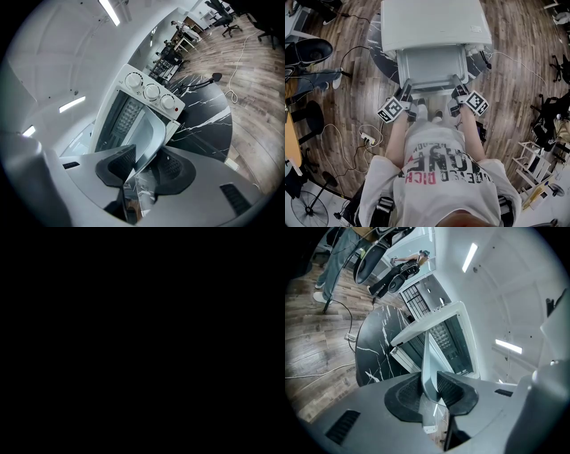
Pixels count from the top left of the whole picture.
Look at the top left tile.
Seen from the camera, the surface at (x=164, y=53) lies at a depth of 181.3 cm.
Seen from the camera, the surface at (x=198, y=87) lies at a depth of 22.6 cm.
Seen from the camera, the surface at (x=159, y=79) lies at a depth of 328.9 cm.
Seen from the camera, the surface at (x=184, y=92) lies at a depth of 30.1 cm.
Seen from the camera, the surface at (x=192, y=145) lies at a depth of 14.9 cm.
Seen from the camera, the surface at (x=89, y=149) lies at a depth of 21.7 cm.
